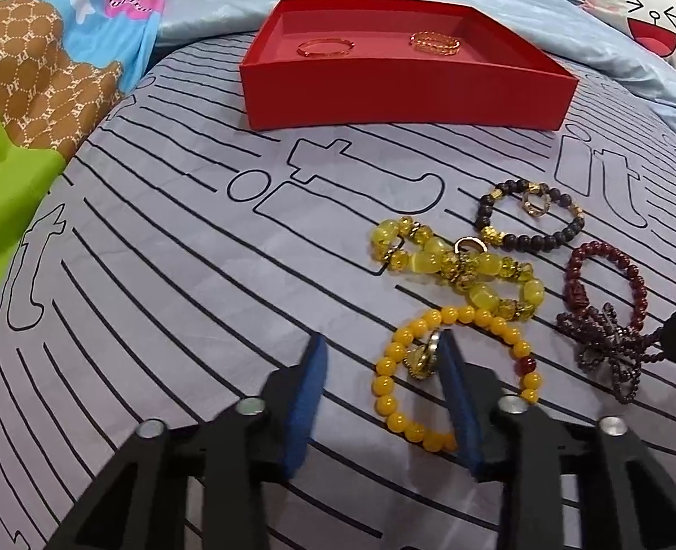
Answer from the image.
- Give an estimate of the distance between the surface at <162, 77> and the surface at <513, 249>. Reply in plain English.
- The actual distance between the surface at <162, 77> and the surface at <513, 249> is close to 36.2 centimeters.
- Who's farther from the camera here, the surface at <282, 293> or the surface at <649, 91>? Reply in plain English.
- As for the surface at <282, 293> and the surface at <649, 91>, the farther away is the surface at <649, 91>.
- How far away from the viewer does the surface at <513, 249> sit? Reply in plain English.
- The surface at <513, 249> lies at roughly 15.9 centimeters from the camera.
